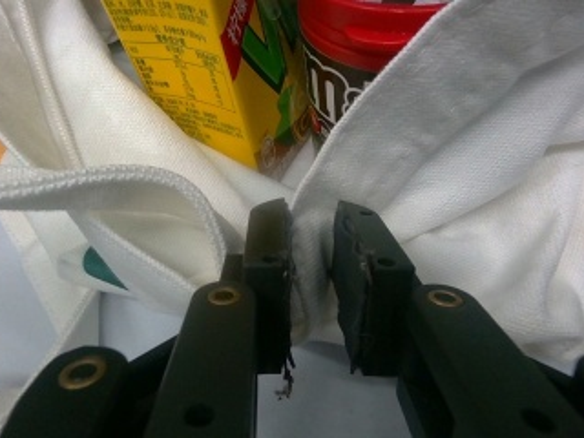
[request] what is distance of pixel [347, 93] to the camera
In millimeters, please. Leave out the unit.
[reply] 106
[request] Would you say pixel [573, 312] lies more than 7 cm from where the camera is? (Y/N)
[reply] Y
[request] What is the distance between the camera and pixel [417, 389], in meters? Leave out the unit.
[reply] 0.069
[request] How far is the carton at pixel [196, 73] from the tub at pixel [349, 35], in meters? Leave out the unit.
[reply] 0.049
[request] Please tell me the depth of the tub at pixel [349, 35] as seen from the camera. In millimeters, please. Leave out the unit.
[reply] 93
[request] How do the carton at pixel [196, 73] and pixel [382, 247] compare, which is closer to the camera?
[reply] pixel [382, 247]
